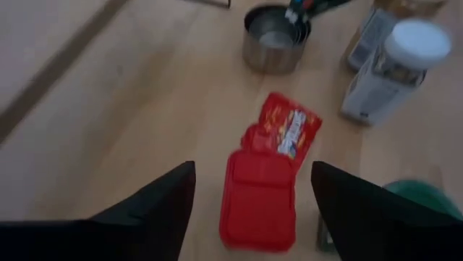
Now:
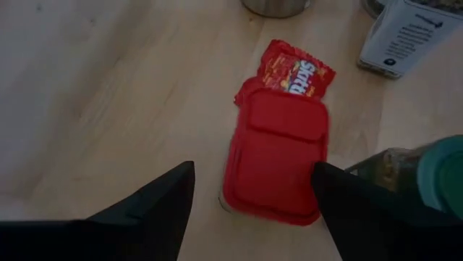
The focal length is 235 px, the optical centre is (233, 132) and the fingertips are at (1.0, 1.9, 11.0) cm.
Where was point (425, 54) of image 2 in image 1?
[390, 109]
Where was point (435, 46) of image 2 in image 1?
[396, 104]
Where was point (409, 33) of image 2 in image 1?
[377, 95]
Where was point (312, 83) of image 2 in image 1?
[303, 130]
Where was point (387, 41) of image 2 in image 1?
[361, 99]
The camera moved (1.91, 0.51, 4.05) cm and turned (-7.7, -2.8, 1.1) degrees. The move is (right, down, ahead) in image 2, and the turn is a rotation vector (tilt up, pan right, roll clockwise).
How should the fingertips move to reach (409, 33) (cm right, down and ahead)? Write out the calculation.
Match in image 1: (377, 95)
Lens distortion: small
With the camera's turn undone = (377, 95) rotated by (7.7, 2.8, -1.1) degrees = (397, 57)
Shift in y = 57 - 33 = 24 px
Pixels from centre = 57 - 132 = -75 px
Depth = (focal length * move down - pixels from centre * move ahead) / shift = (235 * 0.51 - (-75) * 4.05) / 24 = (119.85 - (-303.75)) / 24 = 423.6 / 24 = 17.7 cm
Right of the camera: about 13.5 cm
Down from the camera: about -7.6 cm
Offset = (right, down, depth) - fingertips = (13.5, -7.6, 17.7) - (1.0, 1.9, 11.0) = (12.5, -9.5, 6.7) cm
Between the fingers? no
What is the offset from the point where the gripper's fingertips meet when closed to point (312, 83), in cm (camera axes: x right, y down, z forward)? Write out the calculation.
Match in image 1: (303, 130)
Lens distortion: small
With the camera's turn undone = (303, 130) rotated by (7.7, 2.8, -1.1) degrees = (316, 96)
Shift in y = 96 - 83 = 13 px
Pixels from centre = 96 - 132 = -36 px
Depth = (focal length * move down - pixels from centre * move ahead) / shift = (235 * 0.51 - (-36) * 4.05) / 13 = (119.85 - (-145.8)) / 13 = 265.65 / 13 = 20.4 cm
Right of the camera = (x - centre x) * depth / focal length = (312 - 233) * 20.4 / 235 = 6.9 cm
Down from the camera = (y - centre y) * depth / focal length = (83 - 132) * 20.4 / 235 = -4.3 cm
Offset = (right, down, depth) - fingertips = (6.9, -4.3, 20.4) - (1.0, 1.9, 11.0) = (5.9, -6.2, 9.4) cm
Between the fingers? no
